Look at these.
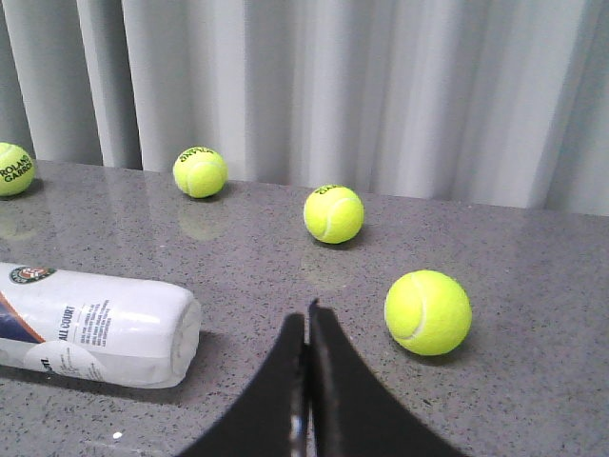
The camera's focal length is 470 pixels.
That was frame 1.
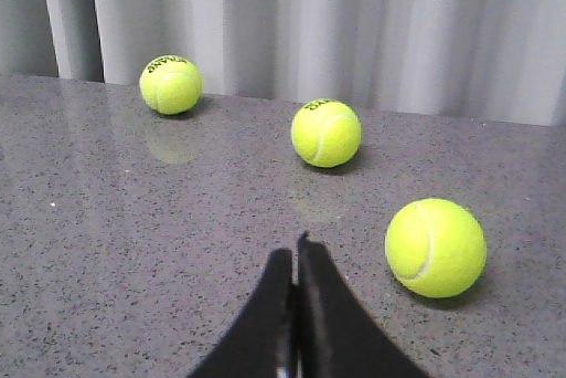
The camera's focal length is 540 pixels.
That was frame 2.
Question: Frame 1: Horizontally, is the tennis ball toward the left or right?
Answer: right

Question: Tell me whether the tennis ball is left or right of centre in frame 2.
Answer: right

